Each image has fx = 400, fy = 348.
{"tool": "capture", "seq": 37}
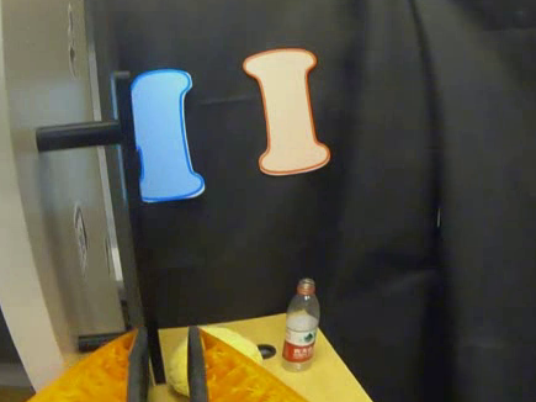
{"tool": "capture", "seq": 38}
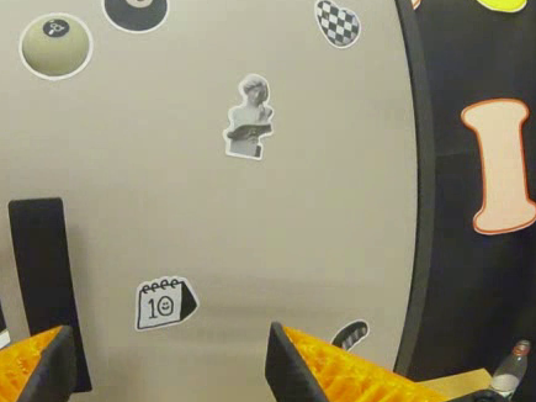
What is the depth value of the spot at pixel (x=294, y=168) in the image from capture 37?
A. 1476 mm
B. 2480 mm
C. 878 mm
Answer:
C
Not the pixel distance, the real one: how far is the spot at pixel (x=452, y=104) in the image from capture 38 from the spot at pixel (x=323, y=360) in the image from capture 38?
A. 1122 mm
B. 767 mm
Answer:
B
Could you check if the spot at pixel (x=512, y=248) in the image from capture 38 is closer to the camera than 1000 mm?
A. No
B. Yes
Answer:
B
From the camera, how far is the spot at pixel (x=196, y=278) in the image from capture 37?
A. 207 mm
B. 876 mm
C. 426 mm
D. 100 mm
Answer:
B
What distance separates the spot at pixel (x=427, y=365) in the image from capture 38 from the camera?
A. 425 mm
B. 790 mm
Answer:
B
